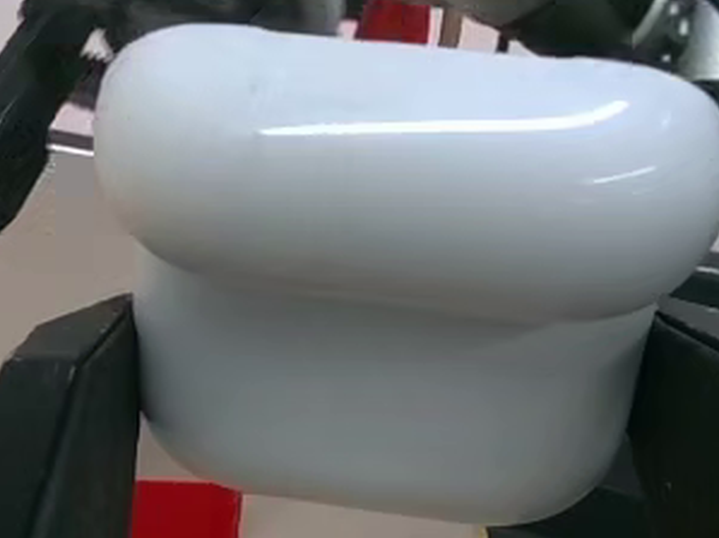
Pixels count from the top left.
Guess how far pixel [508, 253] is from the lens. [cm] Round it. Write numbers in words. eight centimetres
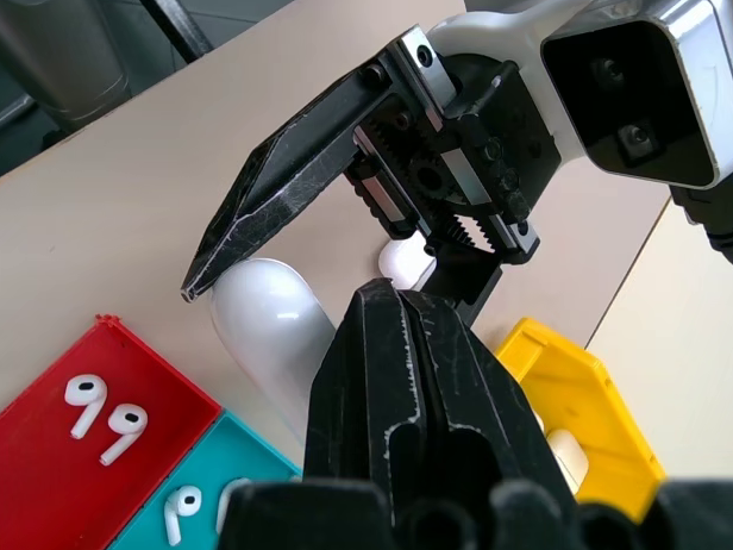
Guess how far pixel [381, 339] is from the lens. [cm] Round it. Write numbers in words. seven centimetres
